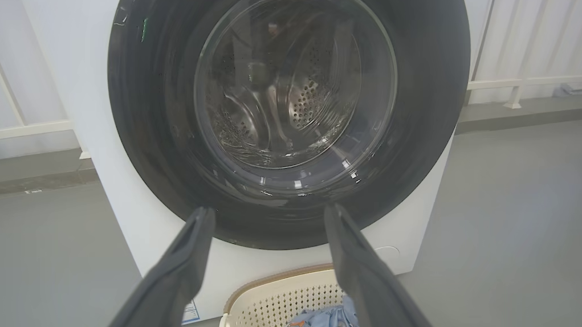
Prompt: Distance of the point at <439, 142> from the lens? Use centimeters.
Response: 45.0 centimeters.

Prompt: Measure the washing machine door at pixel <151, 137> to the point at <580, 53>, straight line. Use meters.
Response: 2.017 meters.

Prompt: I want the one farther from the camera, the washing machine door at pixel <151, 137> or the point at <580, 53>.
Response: The point at <580, 53>.

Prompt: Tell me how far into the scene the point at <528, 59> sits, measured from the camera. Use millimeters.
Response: 1378 millimeters.

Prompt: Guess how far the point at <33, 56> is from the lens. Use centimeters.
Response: 90.3 centimeters.

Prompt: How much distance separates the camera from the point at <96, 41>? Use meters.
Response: 0.316 meters.

